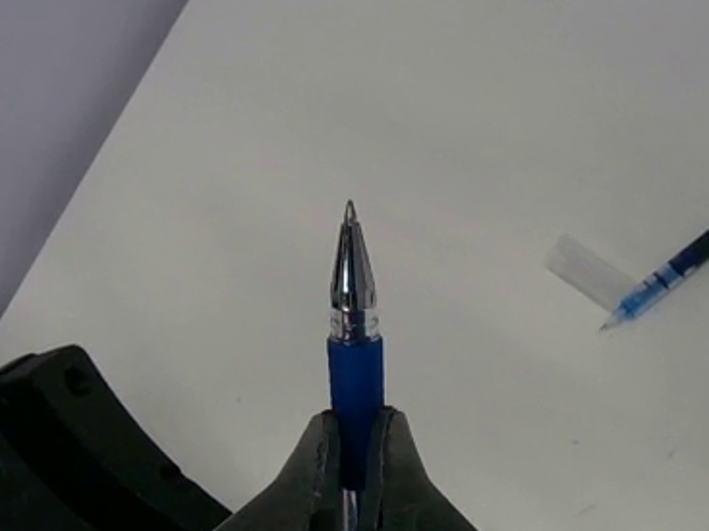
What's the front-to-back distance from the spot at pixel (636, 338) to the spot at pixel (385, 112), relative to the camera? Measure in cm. Around 13 centimetres
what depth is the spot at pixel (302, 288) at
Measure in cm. Around 43 centimetres
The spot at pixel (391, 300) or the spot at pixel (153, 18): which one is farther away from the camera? The spot at pixel (153, 18)
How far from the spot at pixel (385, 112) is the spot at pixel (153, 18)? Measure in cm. Around 27 centimetres
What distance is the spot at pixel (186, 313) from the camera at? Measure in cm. Around 47 centimetres
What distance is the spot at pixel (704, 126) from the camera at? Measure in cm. Around 33 centimetres
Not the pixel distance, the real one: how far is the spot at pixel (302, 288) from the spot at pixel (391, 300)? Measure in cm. Around 6 centimetres
